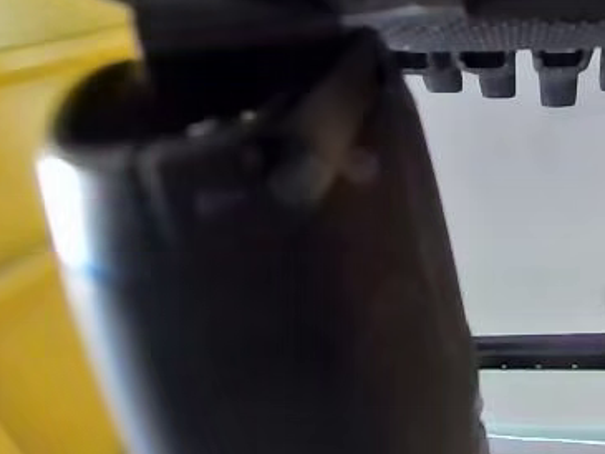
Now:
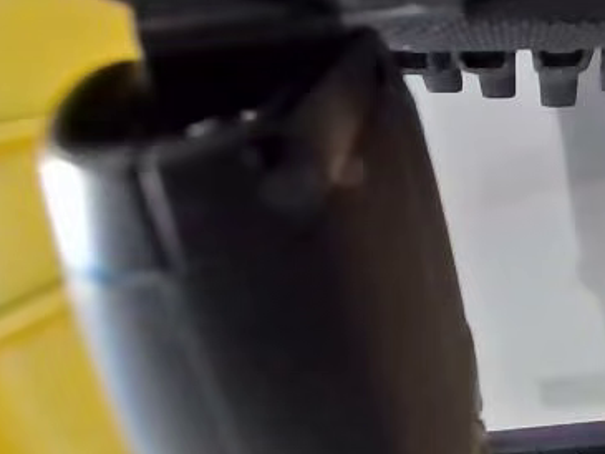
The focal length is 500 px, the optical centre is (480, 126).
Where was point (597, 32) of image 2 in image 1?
on the gripper
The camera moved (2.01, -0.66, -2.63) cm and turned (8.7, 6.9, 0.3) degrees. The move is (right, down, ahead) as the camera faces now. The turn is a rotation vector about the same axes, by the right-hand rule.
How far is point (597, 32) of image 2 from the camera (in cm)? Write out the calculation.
Same point in image 1: it moves with the camera, so can't triangulate
Depth by eye ≈ 7.1 cm
